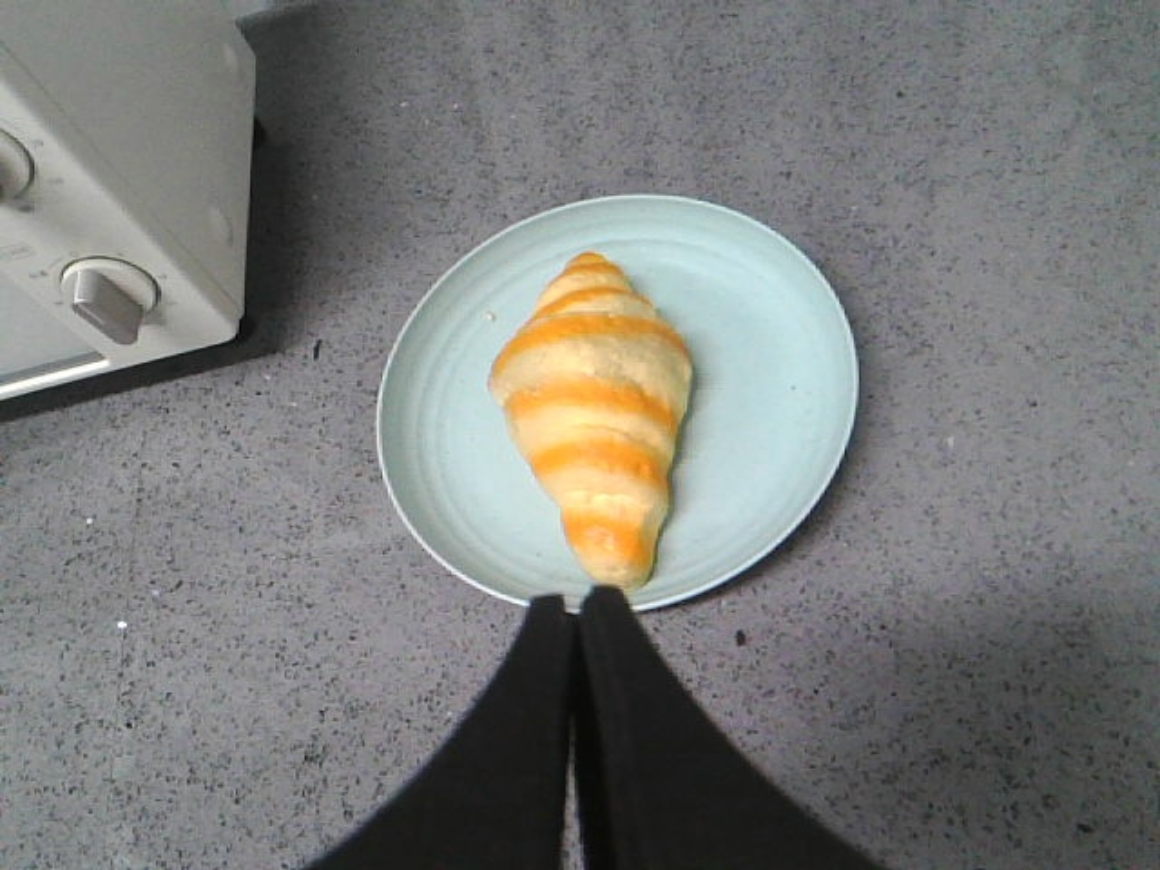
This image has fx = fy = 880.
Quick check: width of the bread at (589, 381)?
About 7.4 centimetres
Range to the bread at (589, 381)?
About 34.1 centimetres
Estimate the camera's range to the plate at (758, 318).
About 38.9 centimetres
